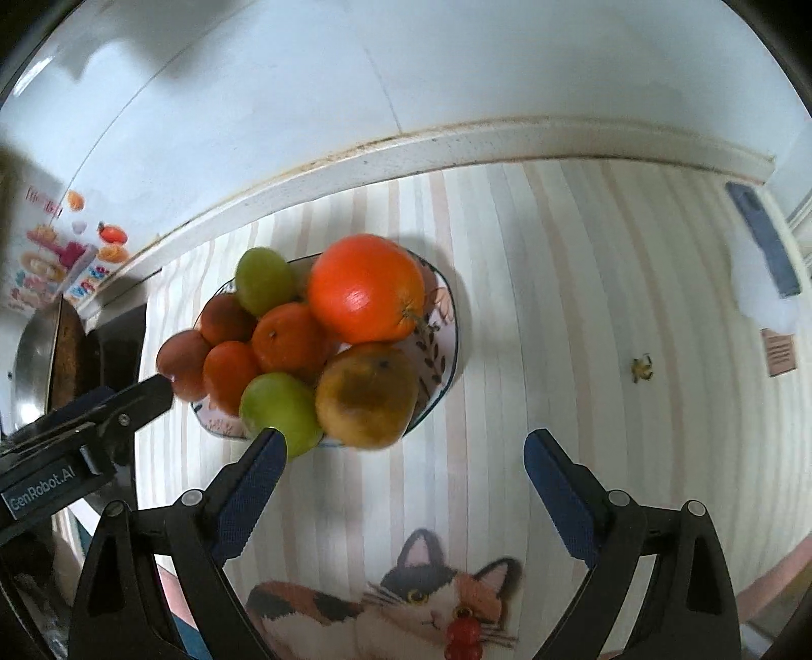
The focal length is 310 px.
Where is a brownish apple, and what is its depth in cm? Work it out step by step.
Pixel: (367, 396)
Edges: (366, 344), (366, 450)
Span in the image = 450 - 344 = 106 px
True span ≈ 6.0 cm
Distance = focal length × true span / span in the image = 310 × 6.0 / 106 = 17.5 cm
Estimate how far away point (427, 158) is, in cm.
27.2
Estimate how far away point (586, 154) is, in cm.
24.1
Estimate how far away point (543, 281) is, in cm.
22.7
